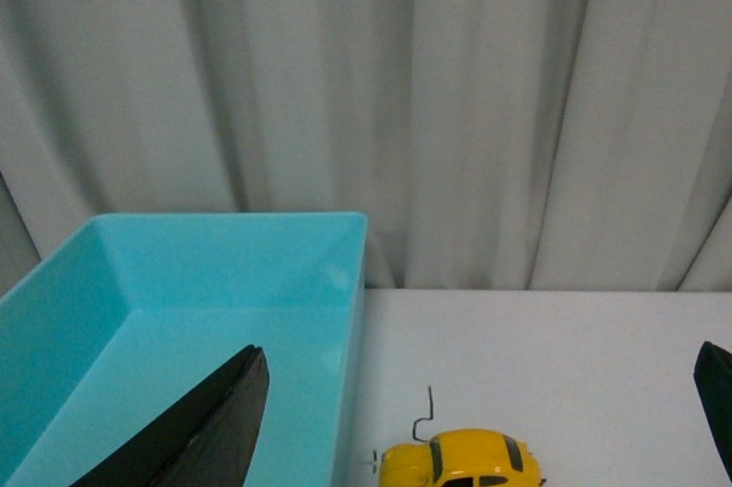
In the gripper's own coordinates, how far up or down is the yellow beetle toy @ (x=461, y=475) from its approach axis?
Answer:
For the arm to point straight at the yellow beetle toy @ (x=461, y=475), its up/down shift in the tool frame is 21.7 centimeters down.
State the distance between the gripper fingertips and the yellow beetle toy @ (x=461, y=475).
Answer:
From the end effector fingertips to the yellow beetle toy @ (x=461, y=475) it is 25.3 centimeters.
